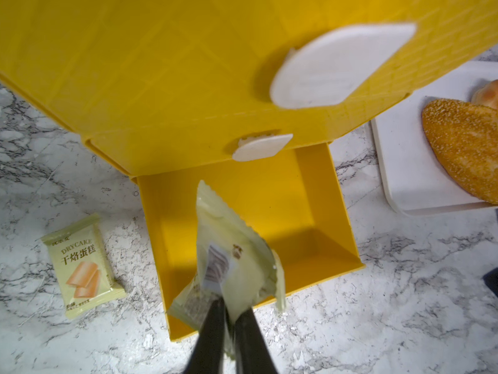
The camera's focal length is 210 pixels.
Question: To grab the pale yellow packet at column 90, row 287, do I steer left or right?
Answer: left

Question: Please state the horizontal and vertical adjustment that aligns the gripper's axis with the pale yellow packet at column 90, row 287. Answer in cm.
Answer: 13.0 centimetres to the left, 7.9 centimetres down

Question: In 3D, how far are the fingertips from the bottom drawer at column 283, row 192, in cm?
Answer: about 18.0 centimetres

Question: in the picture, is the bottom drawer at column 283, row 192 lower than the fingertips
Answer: no

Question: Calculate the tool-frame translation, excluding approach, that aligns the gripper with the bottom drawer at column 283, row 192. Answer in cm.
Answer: 6.9 centimetres to the right, 3.0 centimetres down

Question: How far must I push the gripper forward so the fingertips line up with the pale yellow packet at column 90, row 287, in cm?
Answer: about 7.6 centimetres

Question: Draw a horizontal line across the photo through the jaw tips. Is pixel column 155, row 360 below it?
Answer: yes

